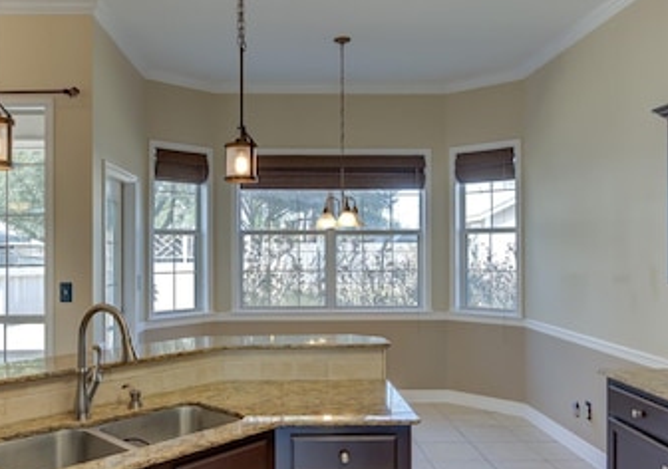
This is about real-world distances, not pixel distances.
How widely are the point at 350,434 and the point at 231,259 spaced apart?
392cm

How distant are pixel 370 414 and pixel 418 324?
3891mm

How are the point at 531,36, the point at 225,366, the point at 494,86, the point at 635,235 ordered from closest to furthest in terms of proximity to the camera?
the point at 225,366, the point at 635,235, the point at 531,36, the point at 494,86

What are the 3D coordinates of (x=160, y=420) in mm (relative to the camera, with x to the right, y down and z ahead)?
(-673, 716, 2425)

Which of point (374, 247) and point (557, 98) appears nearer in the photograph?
point (557, 98)

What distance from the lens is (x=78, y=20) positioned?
12.9ft

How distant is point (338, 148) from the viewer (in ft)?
20.1

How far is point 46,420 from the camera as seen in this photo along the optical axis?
2198 millimetres

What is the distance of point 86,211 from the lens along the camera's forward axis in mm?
3922

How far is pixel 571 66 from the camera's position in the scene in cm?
489

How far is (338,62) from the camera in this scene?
544 centimetres

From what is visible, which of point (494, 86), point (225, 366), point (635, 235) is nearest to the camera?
point (225, 366)

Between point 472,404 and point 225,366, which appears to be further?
point 472,404

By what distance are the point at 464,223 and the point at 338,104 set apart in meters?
1.64

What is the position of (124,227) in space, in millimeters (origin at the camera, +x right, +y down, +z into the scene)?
(-1695, -56, 5067)

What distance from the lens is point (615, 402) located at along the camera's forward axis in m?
3.08

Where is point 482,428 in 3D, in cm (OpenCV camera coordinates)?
(121, 160, 537)

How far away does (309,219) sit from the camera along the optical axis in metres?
6.19

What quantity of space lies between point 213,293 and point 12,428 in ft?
12.7

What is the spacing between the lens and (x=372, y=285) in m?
6.20

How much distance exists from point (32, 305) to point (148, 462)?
8.15 feet

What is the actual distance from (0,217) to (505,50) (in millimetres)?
3976

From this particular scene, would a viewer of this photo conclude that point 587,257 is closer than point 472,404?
Yes
